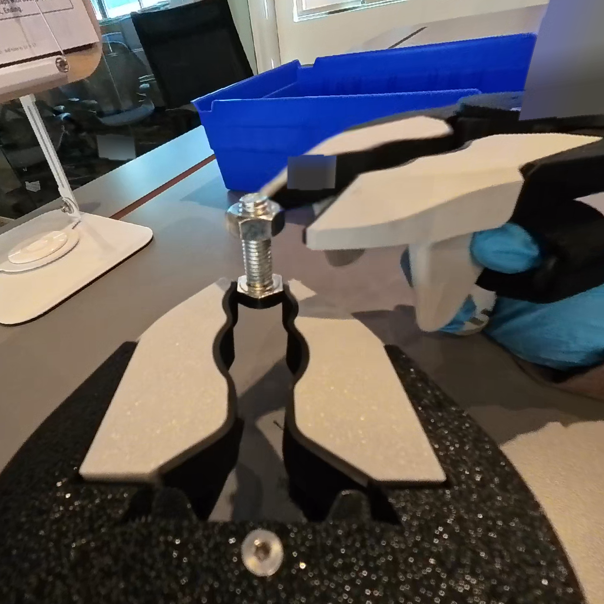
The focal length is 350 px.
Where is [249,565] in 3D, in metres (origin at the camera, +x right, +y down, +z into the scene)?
(-0.008, 0.037, 0.048)

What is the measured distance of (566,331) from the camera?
0.557 feet

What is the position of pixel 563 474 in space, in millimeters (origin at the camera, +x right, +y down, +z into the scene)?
(107, 73, 161)

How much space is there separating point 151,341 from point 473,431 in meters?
0.079

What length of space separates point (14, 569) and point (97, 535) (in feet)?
0.037

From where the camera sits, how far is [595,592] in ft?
0.429

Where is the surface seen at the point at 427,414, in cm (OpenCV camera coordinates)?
(2.6, 2.4, 7.9)

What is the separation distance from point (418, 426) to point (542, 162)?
0.246ft

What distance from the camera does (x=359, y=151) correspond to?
130 millimetres

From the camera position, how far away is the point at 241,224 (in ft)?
0.347

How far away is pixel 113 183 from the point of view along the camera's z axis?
516mm

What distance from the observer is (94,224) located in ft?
1.291

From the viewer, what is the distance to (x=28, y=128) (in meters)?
2.507

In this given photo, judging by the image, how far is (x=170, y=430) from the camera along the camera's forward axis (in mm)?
68

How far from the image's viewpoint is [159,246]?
0.347m

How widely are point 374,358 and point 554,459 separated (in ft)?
0.415
